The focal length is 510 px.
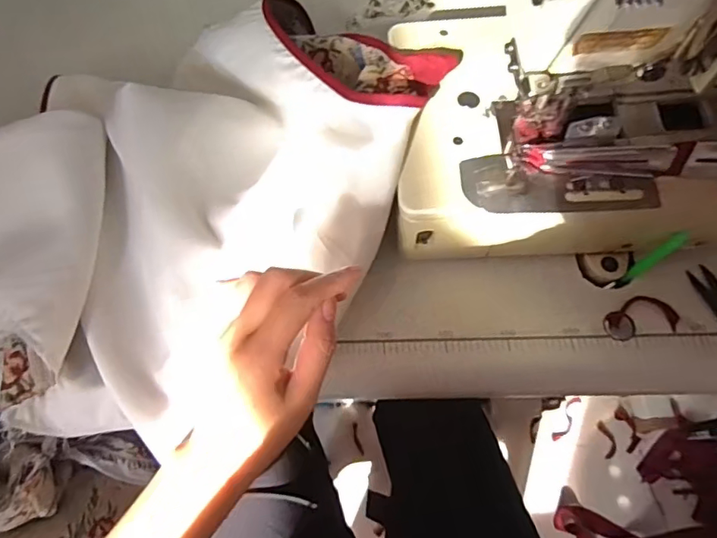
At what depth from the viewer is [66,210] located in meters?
0.401

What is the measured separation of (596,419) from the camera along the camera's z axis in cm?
110.2

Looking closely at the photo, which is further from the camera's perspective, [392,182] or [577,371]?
[577,371]

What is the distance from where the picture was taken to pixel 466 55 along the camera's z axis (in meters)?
0.420

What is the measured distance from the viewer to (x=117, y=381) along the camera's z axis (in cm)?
39.7

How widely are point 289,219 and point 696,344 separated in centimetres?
34.4

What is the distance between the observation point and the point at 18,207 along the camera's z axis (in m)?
0.386

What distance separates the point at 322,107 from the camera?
0.403 m

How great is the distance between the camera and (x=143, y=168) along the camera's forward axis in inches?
15.99

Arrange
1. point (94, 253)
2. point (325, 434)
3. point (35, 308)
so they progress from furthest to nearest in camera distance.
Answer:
point (325, 434)
point (94, 253)
point (35, 308)

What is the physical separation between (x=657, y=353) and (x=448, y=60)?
0.948 feet

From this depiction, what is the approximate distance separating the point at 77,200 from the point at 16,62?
259 mm

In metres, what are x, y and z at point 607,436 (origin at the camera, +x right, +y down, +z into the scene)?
(0.506, 0.343, 1.088)

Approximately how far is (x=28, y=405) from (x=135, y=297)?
0.128 meters

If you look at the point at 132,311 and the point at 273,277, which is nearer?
the point at 273,277

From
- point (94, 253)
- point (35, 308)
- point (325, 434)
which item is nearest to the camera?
point (35, 308)

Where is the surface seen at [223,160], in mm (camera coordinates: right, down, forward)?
(-116, -93, 424)

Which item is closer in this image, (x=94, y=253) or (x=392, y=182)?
(x=392, y=182)

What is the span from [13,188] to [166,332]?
167mm

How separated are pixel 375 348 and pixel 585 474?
0.853 meters

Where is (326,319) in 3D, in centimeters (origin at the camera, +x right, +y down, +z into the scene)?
(-1.9, 2.9, 29.3)

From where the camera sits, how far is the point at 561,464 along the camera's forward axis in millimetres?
1075

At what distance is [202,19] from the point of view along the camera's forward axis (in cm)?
59.2
